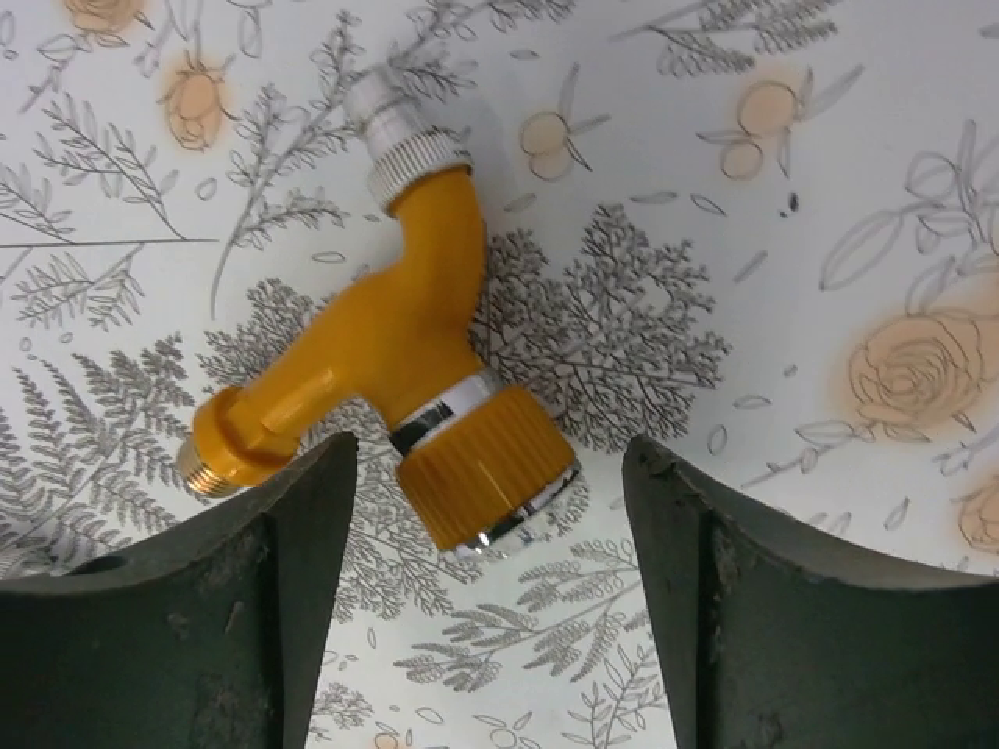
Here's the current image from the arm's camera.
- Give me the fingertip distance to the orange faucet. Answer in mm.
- around 20 mm
